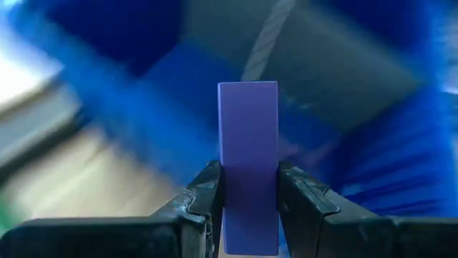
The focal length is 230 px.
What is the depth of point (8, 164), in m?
0.302
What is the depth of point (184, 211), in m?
0.061
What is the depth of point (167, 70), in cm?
39.7
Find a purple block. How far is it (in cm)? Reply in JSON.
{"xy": [247, 99], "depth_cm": 9.7}
